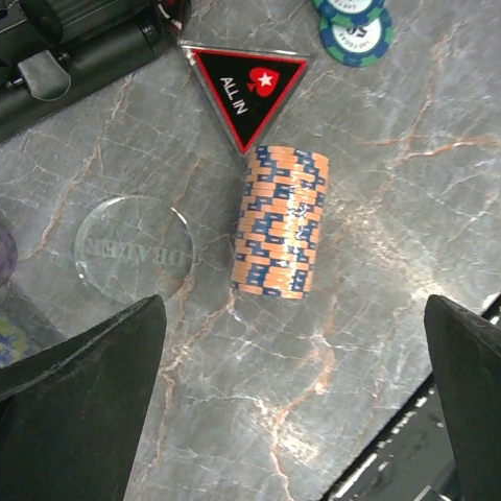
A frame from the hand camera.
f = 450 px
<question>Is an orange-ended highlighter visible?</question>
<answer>Nope</answer>
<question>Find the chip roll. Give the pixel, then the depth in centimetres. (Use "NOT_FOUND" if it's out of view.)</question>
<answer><281, 221>, 20.1 centimetres</answer>
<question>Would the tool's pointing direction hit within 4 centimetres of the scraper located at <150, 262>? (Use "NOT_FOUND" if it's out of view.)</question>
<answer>NOT_FOUND</answer>
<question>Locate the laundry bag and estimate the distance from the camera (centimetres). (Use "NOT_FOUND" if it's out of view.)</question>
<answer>NOT_FOUND</answer>
